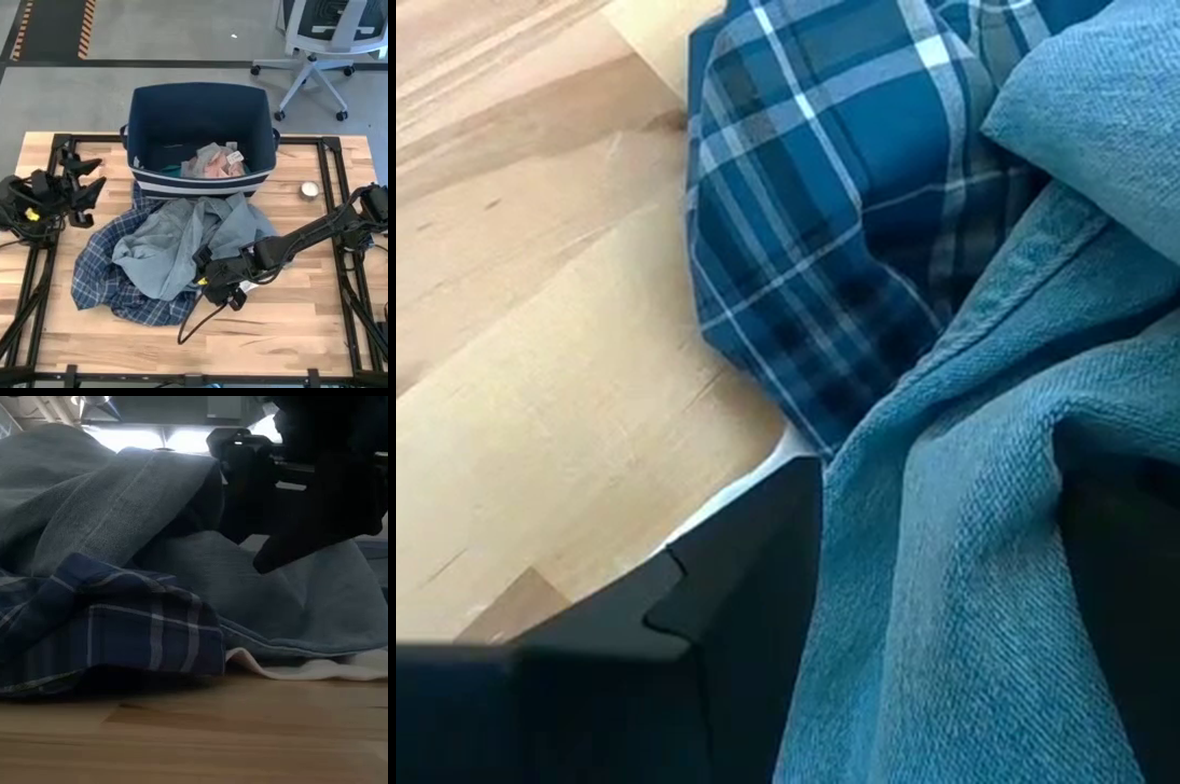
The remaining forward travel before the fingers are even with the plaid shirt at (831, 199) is 1.7 in.
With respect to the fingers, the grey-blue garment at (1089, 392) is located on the right.
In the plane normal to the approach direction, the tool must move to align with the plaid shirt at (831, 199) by 0.7 in to the left and 1.7 in up.
